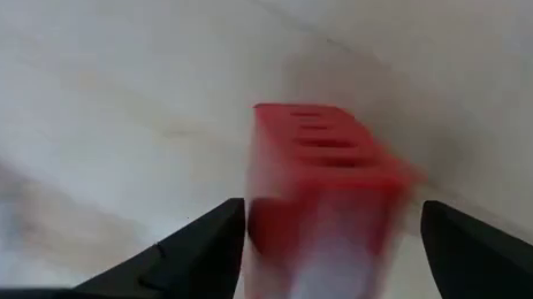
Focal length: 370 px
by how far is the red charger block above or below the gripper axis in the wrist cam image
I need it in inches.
1 up
